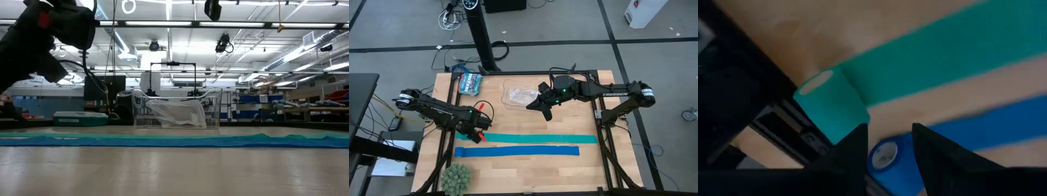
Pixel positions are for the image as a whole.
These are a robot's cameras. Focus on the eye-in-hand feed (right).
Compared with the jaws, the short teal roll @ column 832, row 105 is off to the left.
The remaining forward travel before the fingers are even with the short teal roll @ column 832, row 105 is 0.023 m.
